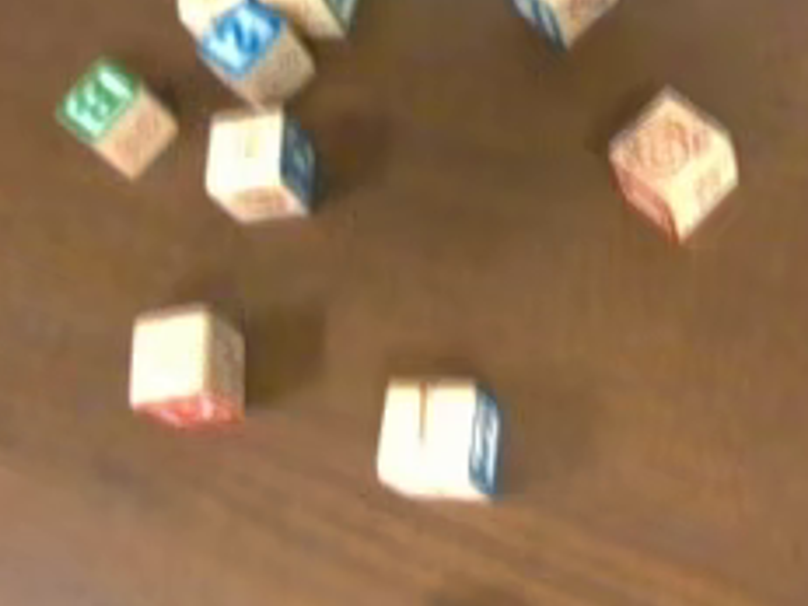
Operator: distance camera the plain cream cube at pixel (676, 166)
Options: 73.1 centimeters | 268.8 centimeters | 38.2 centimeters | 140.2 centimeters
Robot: 38.2 centimeters
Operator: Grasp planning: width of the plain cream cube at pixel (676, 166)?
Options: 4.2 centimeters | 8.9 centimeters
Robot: 4.2 centimeters
